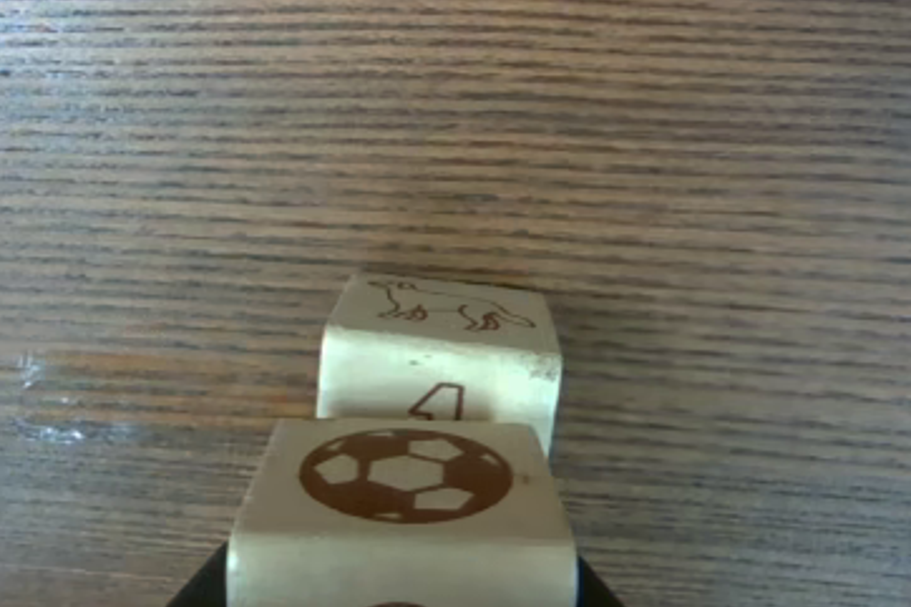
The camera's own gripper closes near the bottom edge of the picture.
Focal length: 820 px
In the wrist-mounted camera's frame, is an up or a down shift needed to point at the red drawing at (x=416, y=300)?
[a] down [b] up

b

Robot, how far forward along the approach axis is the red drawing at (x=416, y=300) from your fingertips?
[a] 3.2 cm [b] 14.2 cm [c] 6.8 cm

a

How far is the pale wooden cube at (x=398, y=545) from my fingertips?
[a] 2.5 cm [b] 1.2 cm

a

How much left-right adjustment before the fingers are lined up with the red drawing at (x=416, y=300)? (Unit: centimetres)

right: 0.2 cm

